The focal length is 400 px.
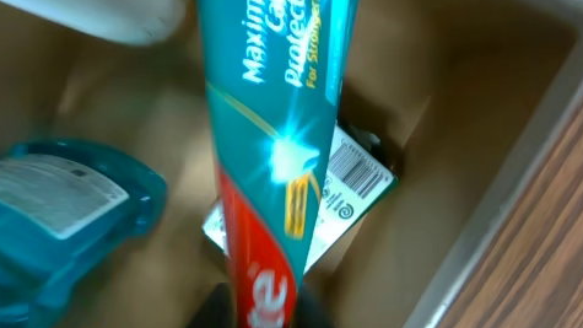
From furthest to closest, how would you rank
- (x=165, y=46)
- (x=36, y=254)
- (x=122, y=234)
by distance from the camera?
(x=165, y=46), (x=122, y=234), (x=36, y=254)

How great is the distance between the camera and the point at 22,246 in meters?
0.115

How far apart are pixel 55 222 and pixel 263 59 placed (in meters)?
0.109

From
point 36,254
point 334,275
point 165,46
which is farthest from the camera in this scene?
point 334,275

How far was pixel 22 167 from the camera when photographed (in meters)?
0.154

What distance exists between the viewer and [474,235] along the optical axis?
12.1cm

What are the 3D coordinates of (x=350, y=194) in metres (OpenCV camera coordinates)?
(0.027, 0.014, 0.188)

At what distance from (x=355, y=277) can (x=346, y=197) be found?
0.046 m

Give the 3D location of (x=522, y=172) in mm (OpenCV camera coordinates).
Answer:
(64, 2, 115)

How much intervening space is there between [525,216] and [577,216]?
27 mm

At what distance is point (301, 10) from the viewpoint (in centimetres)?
6.3

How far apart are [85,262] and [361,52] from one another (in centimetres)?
15.9

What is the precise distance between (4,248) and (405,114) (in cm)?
18.3

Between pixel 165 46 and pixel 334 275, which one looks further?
pixel 334 275

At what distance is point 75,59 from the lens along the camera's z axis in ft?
0.670

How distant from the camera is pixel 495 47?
16.6 centimetres

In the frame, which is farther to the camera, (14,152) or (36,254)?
(14,152)

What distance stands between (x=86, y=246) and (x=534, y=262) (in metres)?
0.228

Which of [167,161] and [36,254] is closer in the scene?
[36,254]

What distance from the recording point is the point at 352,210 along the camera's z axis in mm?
190

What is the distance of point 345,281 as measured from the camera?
214 mm

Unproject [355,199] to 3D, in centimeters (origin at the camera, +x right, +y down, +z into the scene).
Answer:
(2.9, 1.7, 18.9)

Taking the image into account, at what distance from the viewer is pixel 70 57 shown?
0.200 m
